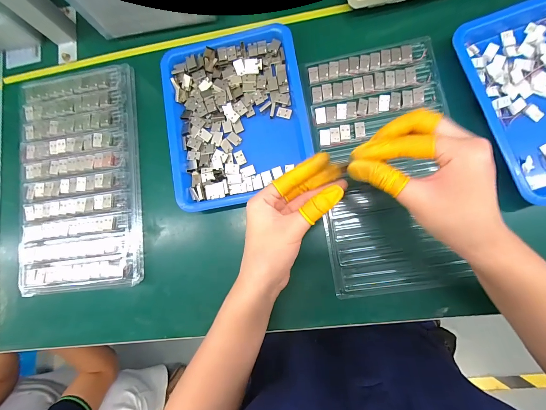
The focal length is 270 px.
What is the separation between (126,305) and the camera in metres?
0.340

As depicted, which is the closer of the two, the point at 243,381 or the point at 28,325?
the point at 243,381

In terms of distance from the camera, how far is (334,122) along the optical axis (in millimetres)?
327

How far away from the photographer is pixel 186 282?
0.339 meters

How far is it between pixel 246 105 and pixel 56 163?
0.268 m

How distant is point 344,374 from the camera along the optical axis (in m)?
0.229

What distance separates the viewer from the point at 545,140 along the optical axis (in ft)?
0.969

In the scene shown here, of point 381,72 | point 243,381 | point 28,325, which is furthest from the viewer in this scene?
point 28,325

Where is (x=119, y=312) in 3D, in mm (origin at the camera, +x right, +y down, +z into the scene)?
(-197, 138, 341)

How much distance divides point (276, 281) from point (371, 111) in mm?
232

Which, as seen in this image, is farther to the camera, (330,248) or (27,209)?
(27,209)

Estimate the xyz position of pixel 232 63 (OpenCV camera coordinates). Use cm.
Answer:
(-5.2, -18.2, 34.1)

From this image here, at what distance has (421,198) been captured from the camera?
0.205 metres

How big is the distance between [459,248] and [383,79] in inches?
8.71

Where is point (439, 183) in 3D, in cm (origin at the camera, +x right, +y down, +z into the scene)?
(12.2, -1.6, 19.4)

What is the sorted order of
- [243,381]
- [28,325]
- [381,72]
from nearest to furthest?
1. [243,381]
2. [381,72]
3. [28,325]

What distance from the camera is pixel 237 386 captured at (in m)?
0.270

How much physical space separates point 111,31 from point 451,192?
1.520 ft

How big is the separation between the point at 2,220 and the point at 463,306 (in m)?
0.617

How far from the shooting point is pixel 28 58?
40.4cm

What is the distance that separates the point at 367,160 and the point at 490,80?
222 millimetres

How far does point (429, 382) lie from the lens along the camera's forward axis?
8.80 inches

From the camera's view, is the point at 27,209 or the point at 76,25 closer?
the point at 27,209
